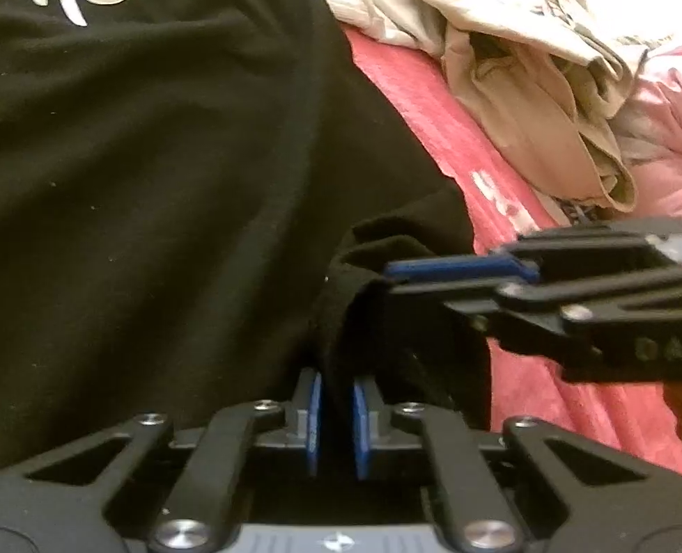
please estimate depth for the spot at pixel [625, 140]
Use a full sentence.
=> Along the camera's viewing axis, the spot at pixel [625, 140] is 466 mm out.
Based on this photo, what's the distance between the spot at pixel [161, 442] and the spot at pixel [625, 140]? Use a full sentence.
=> A string stretched from the spot at pixel [161, 442] to the spot at pixel [625, 140] would measure 528 mm.
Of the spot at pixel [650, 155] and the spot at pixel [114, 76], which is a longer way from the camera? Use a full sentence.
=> As for the spot at pixel [650, 155] and the spot at pixel [114, 76], the farther away is the spot at pixel [650, 155].
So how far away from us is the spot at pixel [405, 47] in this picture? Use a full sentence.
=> From the lens, the spot at pixel [405, 47] is about 392 mm away.
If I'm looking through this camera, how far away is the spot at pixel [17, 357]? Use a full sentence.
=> From the viewpoint of this photo, the spot at pixel [17, 357] is 109 mm away.
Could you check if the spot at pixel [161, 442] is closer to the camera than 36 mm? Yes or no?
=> no
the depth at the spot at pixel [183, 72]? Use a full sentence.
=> The spot at pixel [183, 72] appears at a camera distance of 190 mm.
